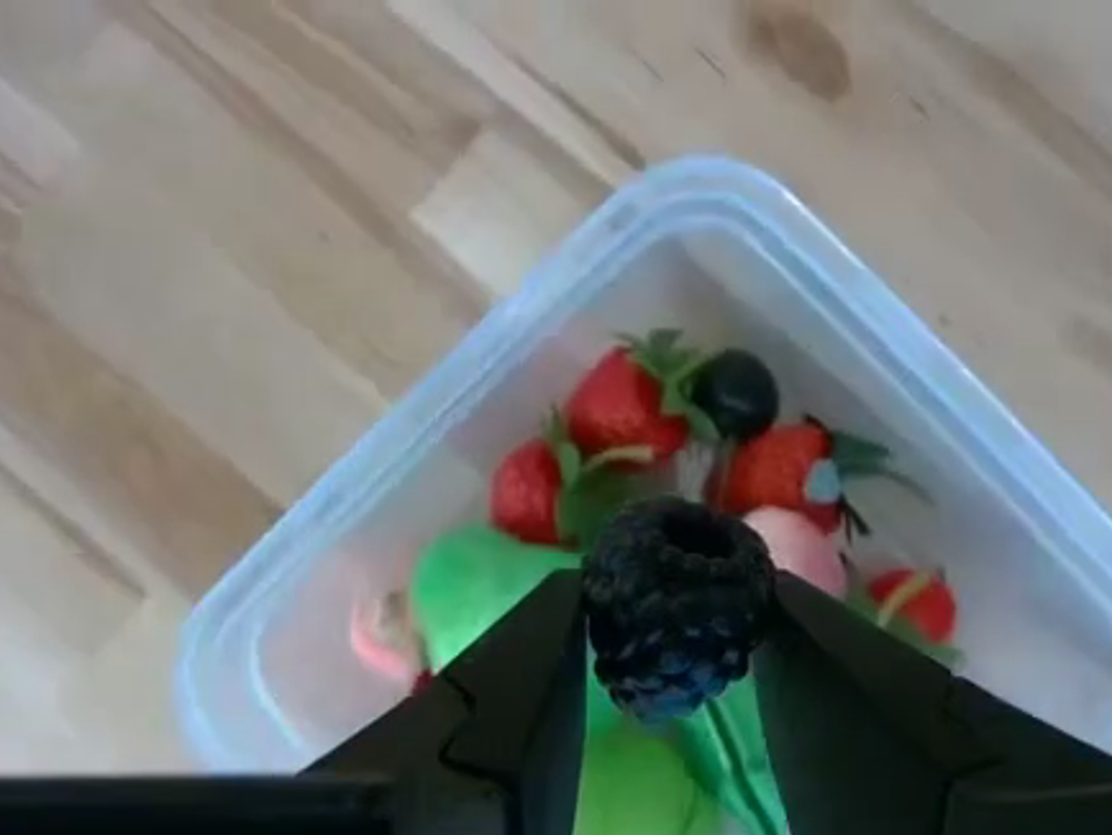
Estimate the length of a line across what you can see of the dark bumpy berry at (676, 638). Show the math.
Physical size ≈ 2.6 cm
Endpoints: (676, 498), (676, 715)
Size in pixels = 715 − 498 = 217 px
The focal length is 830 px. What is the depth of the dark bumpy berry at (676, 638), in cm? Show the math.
Distance = focal length × physical size ÷ size in pixels = 830 × 2.6 ÷ 217 = 9.9 cm
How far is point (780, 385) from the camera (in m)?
0.23
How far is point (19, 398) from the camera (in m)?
0.23
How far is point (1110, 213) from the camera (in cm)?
23.1
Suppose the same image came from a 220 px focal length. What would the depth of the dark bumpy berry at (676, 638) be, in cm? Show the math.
Distance = focal length × physical size ÷ size in pixels = 220 × 2.6 ÷ 217 = 2.6 cm
